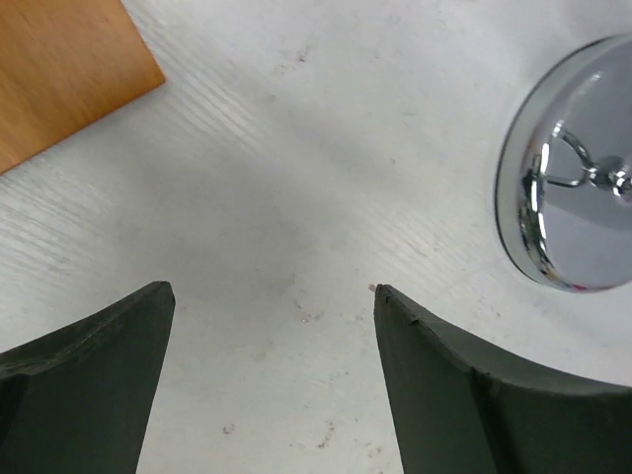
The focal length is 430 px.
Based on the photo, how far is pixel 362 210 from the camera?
219 millimetres

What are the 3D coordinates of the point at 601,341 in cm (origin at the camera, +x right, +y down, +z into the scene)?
(20.5, 7.5, 31.7)

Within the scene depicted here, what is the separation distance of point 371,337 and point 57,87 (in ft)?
0.630

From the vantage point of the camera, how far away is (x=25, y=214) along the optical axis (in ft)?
0.543

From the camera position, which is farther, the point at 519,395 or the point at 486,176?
the point at 486,176

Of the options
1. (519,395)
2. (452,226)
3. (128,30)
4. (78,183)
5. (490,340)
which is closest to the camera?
(519,395)

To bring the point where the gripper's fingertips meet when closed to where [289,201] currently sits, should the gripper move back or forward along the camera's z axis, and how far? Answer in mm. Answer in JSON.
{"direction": "forward", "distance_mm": 55}

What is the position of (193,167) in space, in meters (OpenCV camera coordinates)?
(-0.054, -0.030, 0.184)

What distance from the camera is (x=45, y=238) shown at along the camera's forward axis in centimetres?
17.1

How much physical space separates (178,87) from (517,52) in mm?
170

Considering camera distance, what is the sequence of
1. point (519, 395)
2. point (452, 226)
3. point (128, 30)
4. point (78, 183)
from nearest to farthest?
point (519, 395)
point (128, 30)
point (78, 183)
point (452, 226)

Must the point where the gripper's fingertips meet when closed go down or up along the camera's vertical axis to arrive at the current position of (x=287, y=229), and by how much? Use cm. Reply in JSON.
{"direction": "up", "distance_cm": 2.2}

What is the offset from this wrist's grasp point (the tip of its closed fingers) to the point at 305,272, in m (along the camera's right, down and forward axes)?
(0.010, -0.001, 0.069)

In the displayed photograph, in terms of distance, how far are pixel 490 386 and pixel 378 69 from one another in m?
0.167

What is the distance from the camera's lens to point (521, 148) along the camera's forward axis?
230 mm

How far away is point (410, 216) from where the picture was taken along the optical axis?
230 mm

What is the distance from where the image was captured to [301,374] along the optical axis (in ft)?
0.771

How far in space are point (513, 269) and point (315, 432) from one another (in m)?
0.155

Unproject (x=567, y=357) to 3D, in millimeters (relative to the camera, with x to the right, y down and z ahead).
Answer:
(176, 85, 310)

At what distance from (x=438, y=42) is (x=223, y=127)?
0.363 ft

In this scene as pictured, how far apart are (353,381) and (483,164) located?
14.1cm

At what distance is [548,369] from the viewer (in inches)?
3.21

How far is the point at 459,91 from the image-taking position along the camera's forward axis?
0.718 feet

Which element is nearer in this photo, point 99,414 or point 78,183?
point 99,414

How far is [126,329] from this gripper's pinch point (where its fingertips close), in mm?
55

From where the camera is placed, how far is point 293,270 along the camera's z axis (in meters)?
0.215
